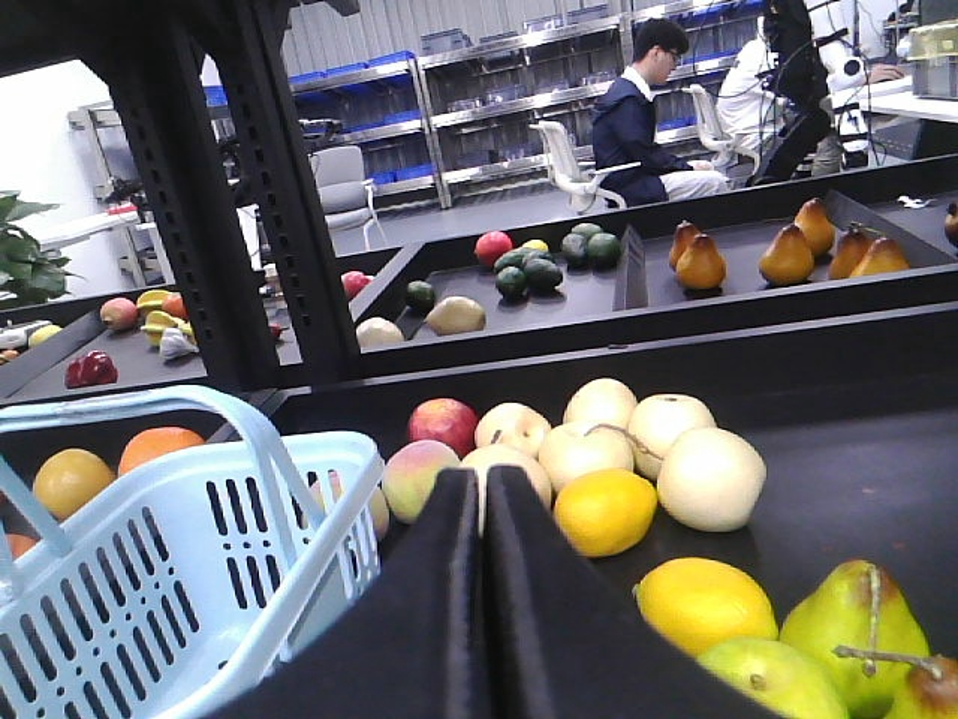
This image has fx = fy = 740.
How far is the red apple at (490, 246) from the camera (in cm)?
162.8
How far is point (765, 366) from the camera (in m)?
0.799
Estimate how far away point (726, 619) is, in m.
0.436
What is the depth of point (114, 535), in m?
0.516
